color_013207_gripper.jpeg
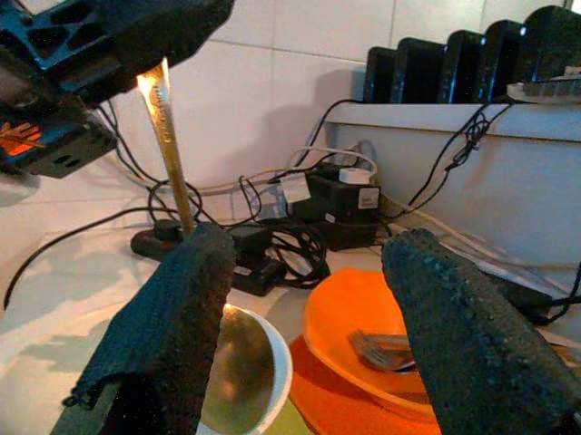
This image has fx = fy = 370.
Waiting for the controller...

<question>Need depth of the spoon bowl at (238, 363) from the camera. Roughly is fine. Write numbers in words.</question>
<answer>twenty-four centimetres</answer>
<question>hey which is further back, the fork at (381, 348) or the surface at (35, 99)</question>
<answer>the fork at (381, 348)</answer>
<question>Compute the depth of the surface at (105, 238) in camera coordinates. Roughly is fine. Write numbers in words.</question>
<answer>fifty-eight centimetres</answer>
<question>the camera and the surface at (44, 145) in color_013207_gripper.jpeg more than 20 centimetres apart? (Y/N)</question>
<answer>N</answer>
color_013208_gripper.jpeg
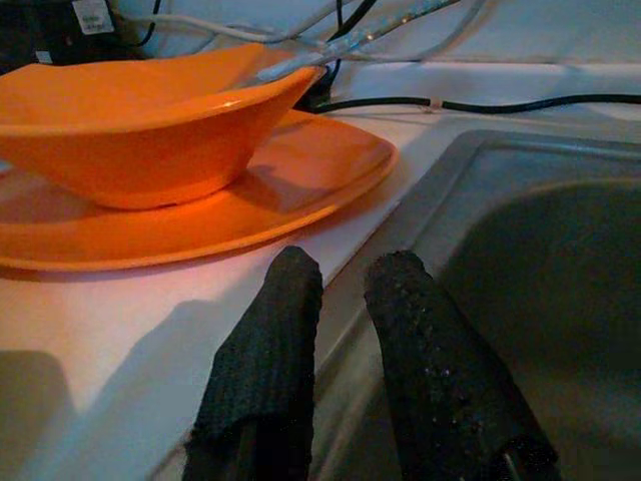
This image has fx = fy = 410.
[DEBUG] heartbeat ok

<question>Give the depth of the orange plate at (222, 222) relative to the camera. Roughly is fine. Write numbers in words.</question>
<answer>nineteen centimetres</answer>
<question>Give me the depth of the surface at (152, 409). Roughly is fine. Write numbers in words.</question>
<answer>eleven centimetres</answer>
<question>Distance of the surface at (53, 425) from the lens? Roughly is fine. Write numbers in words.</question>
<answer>ten centimetres</answer>
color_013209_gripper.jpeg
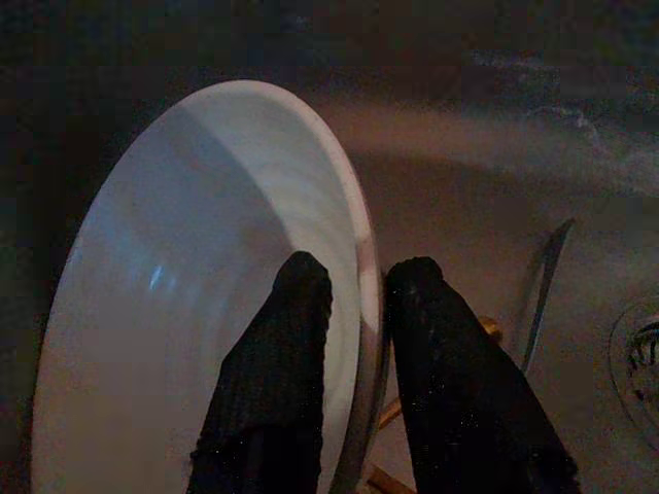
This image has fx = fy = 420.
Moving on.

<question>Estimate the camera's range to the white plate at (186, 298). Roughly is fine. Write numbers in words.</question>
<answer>eighteen centimetres</answer>
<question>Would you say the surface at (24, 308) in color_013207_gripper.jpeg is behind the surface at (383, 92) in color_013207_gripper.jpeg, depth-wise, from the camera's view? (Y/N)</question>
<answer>N</answer>
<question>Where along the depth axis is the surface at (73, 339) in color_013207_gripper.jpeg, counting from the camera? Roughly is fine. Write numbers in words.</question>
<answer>twenty-five centimetres</answer>
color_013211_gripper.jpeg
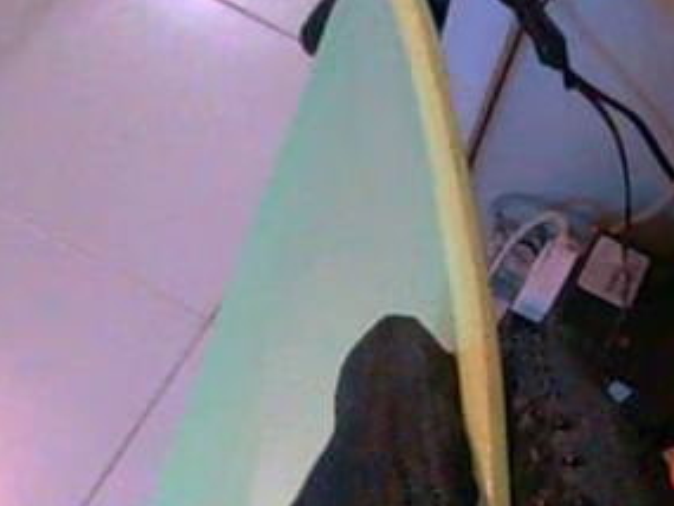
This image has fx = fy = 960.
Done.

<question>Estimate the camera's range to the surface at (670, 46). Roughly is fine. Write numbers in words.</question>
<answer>forty-five centimetres</answer>
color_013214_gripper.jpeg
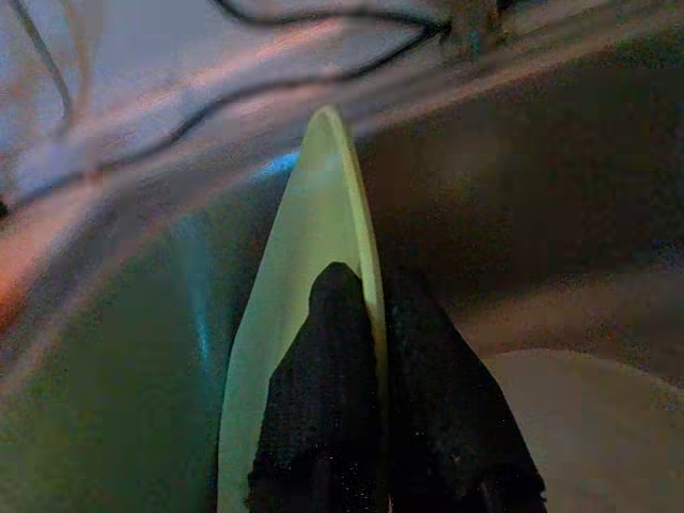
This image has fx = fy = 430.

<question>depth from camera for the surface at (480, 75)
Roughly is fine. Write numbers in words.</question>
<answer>twenty-three centimetres</answer>
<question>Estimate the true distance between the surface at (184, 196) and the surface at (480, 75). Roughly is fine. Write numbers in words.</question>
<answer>eighteen centimetres</answer>
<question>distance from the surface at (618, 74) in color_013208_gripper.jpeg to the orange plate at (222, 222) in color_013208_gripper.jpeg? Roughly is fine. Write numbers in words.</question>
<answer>twenty-nine centimetres</answer>
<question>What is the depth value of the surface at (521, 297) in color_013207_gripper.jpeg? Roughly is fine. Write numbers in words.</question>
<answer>thirty-nine centimetres</answer>
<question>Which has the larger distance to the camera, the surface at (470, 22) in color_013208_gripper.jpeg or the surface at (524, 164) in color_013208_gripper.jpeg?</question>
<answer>the surface at (470, 22) in color_013208_gripper.jpeg</answer>
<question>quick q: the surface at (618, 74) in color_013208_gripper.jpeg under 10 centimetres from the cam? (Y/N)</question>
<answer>N</answer>
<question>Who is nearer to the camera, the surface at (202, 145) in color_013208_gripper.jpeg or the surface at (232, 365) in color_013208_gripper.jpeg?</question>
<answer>the surface at (232, 365) in color_013208_gripper.jpeg</answer>
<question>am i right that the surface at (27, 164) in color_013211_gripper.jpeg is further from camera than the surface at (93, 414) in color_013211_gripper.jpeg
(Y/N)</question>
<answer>Y</answer>
